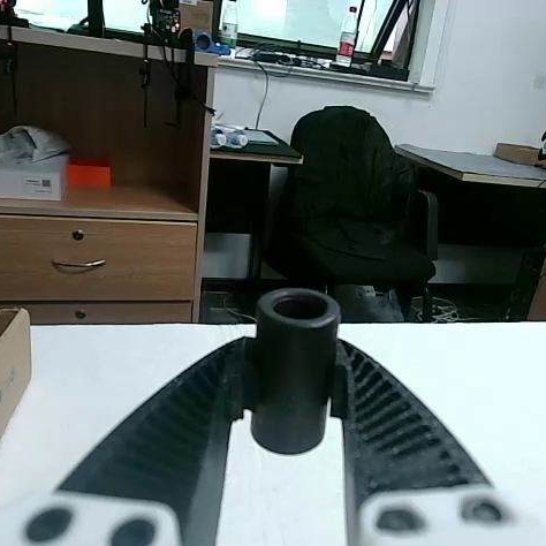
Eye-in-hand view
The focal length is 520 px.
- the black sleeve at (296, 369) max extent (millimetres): 42
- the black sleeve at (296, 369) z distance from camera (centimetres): 12
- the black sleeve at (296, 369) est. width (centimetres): 2
